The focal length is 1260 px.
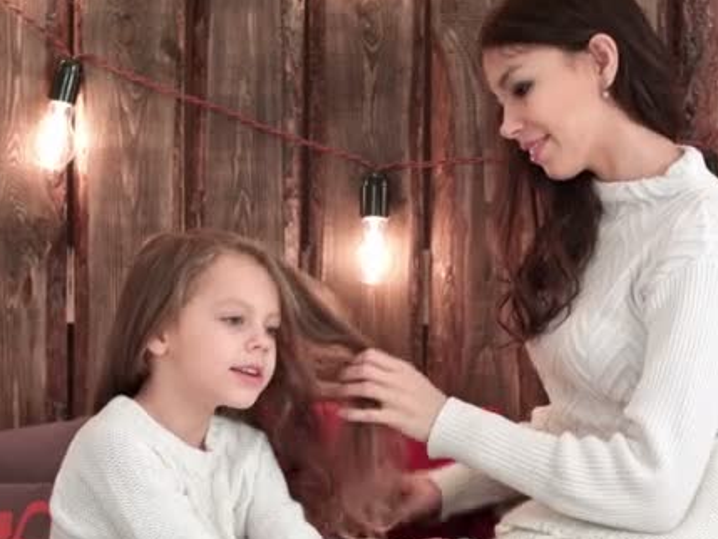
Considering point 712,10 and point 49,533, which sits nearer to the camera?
point 49,533

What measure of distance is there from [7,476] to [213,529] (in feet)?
2.11

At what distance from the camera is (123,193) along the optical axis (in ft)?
9.14

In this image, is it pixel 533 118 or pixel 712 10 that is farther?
pixel 712 10

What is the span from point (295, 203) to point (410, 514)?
91cm

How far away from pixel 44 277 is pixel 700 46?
1506 mm

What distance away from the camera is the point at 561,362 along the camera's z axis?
199 cm

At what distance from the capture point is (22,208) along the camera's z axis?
2729mm

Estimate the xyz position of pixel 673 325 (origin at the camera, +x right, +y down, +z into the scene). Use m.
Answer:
(0.44, 0.08, 1.77)

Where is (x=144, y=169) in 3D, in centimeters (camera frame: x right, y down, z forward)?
(-47, -22, 280)

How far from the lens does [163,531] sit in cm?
178

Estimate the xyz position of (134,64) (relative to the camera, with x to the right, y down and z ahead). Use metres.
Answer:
(-0.49, -0.45, 2.78)

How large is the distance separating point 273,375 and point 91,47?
3.43 ft

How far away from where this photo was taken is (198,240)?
1974mm

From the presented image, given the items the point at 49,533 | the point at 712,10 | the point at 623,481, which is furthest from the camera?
the point at 712,10

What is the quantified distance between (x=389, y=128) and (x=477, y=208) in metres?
0.27

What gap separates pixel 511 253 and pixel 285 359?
20.0 inches

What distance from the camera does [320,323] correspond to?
2042 millimetres

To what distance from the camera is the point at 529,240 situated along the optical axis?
235 cm

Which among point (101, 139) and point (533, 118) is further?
point (101, 139)

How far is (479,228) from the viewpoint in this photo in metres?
2.85

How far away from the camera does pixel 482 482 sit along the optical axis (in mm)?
2208

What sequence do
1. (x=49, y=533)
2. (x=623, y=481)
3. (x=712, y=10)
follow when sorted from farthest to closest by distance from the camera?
1. (x=712, y=10)
2. (x=49, y=533)
3. (x=623, y=481)
